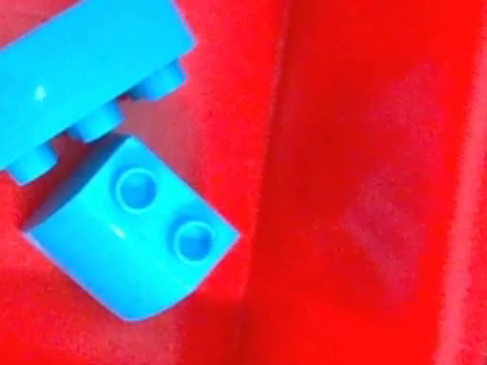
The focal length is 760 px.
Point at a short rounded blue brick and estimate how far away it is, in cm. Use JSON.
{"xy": [132, 226], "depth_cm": 15.3}
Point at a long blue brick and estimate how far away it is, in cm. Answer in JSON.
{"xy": [31, 91], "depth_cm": 14.3}
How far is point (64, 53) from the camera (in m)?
0.144
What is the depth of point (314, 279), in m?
0.158
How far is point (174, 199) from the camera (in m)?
0.155
